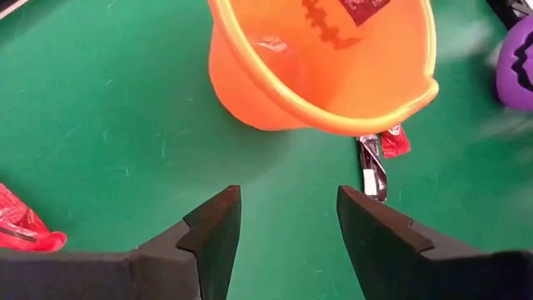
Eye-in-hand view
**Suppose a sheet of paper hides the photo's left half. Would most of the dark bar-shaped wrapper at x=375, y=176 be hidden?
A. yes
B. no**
B.

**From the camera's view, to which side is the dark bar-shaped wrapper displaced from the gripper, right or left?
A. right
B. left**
A.

